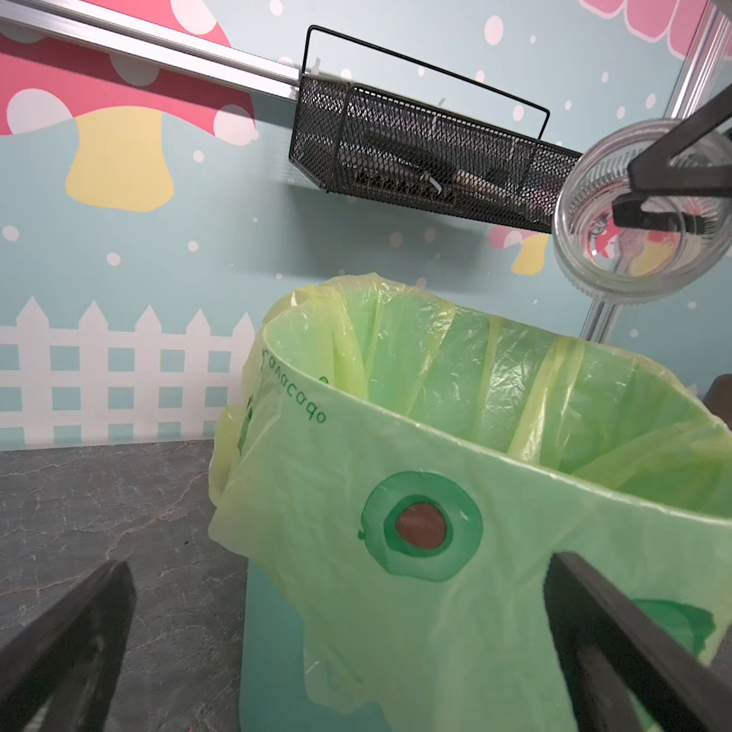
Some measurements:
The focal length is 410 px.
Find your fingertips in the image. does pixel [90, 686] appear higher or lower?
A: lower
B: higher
A
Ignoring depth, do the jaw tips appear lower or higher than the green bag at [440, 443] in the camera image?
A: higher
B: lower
B
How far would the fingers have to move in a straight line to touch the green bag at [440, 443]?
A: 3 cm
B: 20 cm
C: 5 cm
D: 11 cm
C
